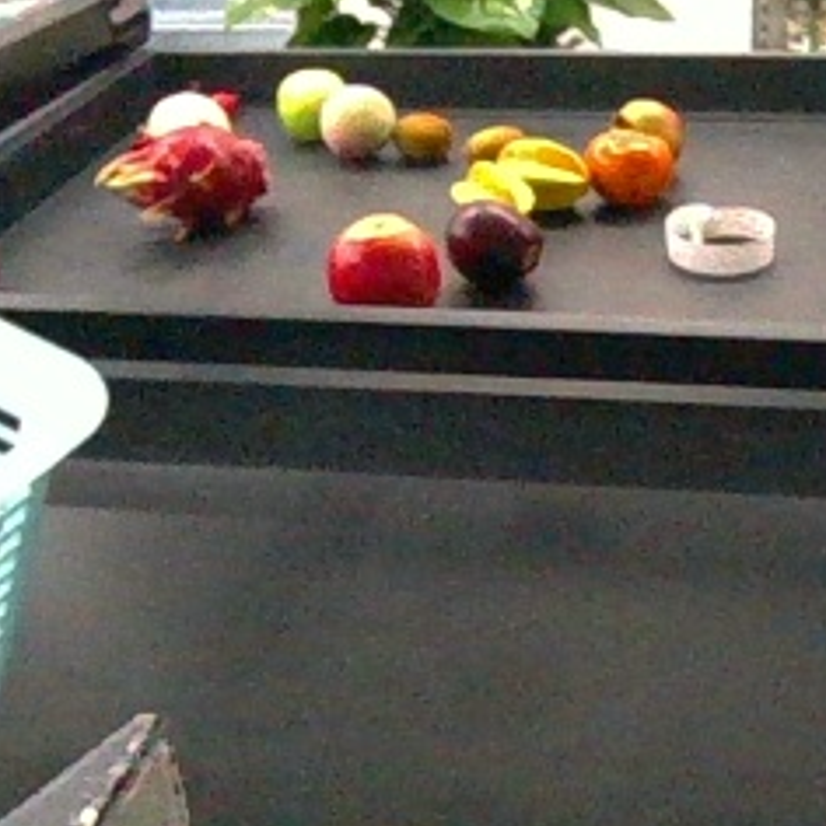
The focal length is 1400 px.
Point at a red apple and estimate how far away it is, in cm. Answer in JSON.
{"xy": [379, 260], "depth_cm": 113.9}
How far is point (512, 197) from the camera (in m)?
1.306
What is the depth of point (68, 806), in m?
0.085
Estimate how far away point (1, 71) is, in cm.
139.5
